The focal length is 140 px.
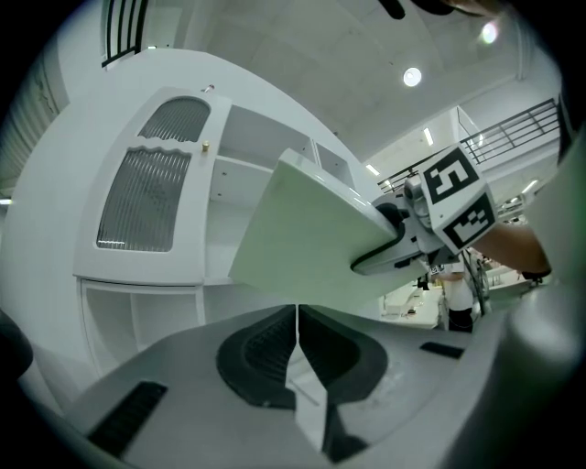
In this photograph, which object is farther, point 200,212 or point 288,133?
point 288,133

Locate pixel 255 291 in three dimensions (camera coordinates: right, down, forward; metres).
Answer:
(-0.150, 0.225, 0.510)

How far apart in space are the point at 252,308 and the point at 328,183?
521mm

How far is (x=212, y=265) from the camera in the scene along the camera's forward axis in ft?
1.491

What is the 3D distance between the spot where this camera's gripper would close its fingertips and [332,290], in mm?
149

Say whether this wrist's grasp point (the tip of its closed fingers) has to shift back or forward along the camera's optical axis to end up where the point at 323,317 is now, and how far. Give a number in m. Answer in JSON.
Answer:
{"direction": "back", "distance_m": 0.025}

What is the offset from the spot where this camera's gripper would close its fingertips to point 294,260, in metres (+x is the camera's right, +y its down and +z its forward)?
(-0.008, -0.018, 0.077)

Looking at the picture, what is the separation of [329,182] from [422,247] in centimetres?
12.5

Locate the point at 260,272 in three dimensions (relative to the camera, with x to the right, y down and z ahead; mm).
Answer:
(-52, 59, 207)

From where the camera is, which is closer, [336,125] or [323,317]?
[323,317]

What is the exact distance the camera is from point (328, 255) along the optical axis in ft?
0.585

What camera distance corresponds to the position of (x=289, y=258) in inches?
7.27

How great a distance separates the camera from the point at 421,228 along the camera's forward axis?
0.412 ft

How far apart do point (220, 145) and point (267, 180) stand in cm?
40.0

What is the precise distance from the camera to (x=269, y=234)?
0.159 meters

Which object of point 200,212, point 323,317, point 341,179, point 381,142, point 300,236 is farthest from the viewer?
point 381,142

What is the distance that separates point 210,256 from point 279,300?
12.99 inches

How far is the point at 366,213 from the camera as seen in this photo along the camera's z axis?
0.143 meters

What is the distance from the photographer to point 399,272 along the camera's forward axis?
0.197 meters

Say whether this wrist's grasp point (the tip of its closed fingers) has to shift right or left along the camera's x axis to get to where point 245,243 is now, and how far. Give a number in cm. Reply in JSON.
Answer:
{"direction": "left", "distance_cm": 6.9}

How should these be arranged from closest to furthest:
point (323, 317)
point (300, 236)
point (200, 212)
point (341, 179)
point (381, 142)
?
point (323, 317)
point (300, 236)
point (200, 212)
point (341, 179)
point (381, 142)

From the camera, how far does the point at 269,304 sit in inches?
20.59

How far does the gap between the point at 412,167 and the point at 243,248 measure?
5.656 m

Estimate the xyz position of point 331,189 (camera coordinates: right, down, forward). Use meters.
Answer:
(0.036, -0.044, 0.127)

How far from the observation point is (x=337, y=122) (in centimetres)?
360.4

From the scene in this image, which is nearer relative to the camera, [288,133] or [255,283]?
[255,283]

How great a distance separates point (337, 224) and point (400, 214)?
0.106m
